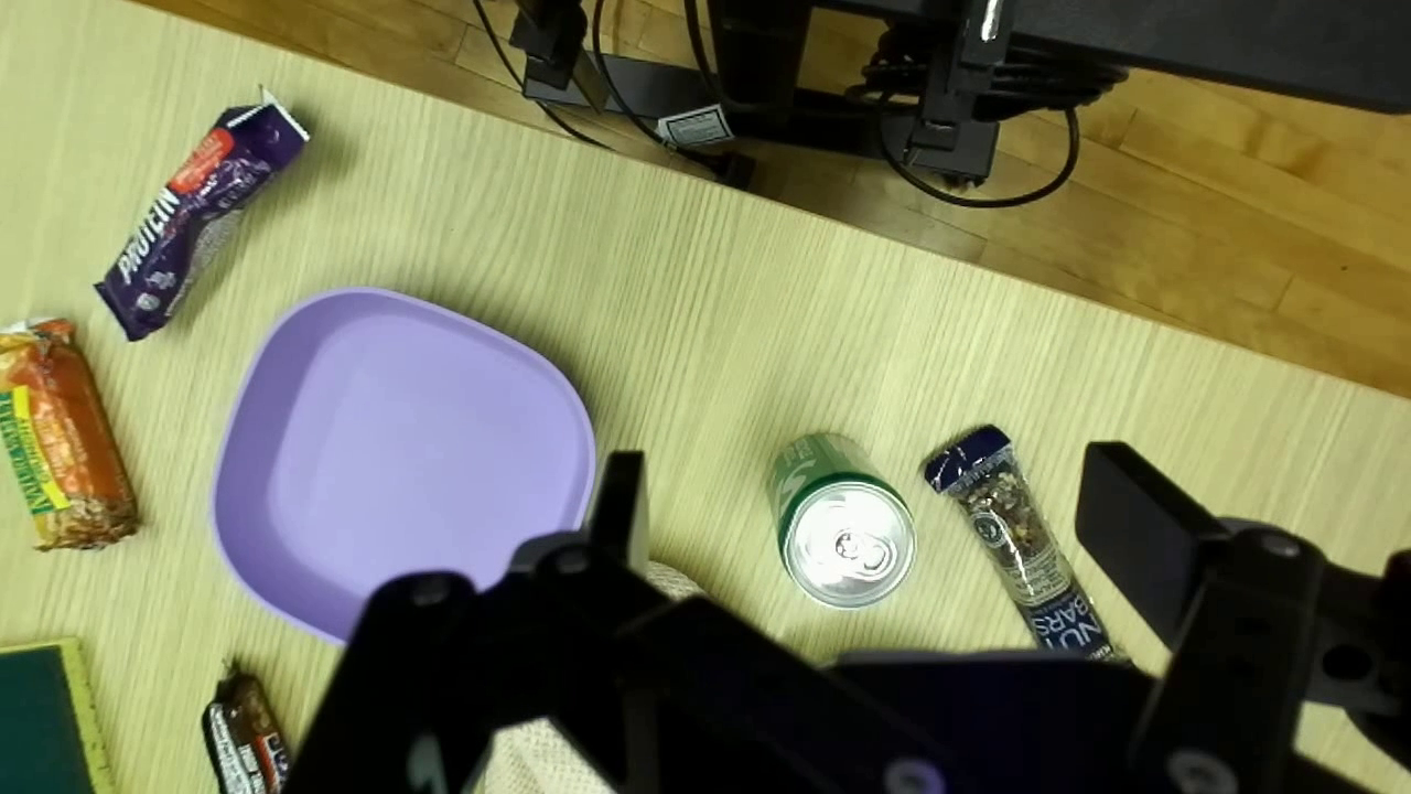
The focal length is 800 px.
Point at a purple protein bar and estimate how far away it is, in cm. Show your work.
Position in the image: (204, 215)
Edge pixels: (115, 318), (282, 106)
Span in the image = sqrt((282 - 115)**2 + (318 - 106)**2) = 270 px
Actual span ~ 14.0 cm
Distance = focal length * actual span / span in the image = 800 * 14.0 / 270 = 41.5 cm
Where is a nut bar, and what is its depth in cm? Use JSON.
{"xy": [1024, 540], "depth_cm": 40.8}
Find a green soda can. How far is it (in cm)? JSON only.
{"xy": [826, 473], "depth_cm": 33.5}
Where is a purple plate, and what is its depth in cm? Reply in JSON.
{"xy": [407, 442], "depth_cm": 43.4}
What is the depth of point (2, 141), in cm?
42.4
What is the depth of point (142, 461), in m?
0.442
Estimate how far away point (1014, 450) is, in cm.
42.2
